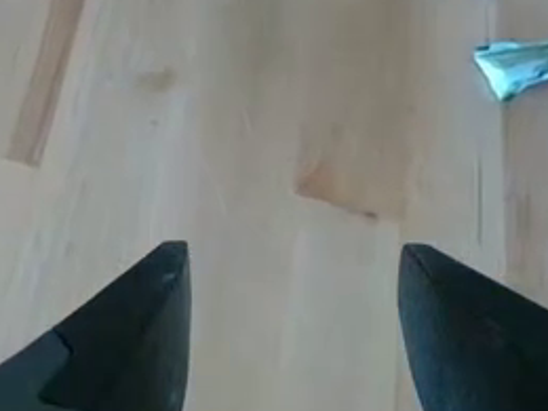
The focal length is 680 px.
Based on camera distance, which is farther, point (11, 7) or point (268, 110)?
point (268, 110)

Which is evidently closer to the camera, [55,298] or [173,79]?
[55,298]

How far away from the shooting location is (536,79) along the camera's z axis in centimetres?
29.6

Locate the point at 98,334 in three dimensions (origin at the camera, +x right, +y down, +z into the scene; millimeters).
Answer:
(-19, 14, 74)

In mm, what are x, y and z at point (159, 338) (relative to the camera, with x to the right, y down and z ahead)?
(-13, 15, 80)

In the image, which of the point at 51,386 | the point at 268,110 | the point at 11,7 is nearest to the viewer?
the point at 51,386

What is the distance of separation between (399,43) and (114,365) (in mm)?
244

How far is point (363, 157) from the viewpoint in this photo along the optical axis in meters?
0.26

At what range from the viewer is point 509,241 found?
0.27 meters

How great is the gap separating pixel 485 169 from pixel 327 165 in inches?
2.79

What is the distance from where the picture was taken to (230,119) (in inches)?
9.67

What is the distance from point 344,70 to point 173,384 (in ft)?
0.66

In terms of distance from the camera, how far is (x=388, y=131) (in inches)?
10.60

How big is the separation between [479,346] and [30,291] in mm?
155

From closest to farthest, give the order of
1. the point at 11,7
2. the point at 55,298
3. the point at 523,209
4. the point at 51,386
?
the point at 51,386, the point at 55,298, the point at 11,7, the point at 523,209

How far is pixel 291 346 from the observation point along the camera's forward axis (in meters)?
0.23

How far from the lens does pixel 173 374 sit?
90mm

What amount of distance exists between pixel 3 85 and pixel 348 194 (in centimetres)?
12.7

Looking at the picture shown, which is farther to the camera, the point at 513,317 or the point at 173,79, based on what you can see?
the point at 173,79

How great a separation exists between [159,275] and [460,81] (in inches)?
8.99

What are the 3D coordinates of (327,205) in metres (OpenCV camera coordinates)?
(0.019, 0.000, 0.249)

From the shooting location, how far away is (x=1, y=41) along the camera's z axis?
22.3cm

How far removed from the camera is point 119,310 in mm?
81
